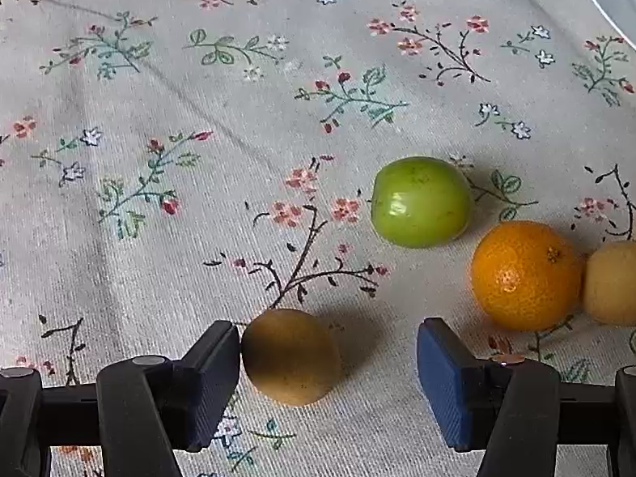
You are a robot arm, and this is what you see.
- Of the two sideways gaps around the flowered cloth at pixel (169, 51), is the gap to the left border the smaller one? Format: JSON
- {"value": "yes"}
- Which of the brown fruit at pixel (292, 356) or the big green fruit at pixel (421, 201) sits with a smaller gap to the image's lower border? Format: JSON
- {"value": "the brown fruit"}
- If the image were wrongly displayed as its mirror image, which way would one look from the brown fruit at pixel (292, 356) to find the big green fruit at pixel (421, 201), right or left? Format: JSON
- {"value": "left"}
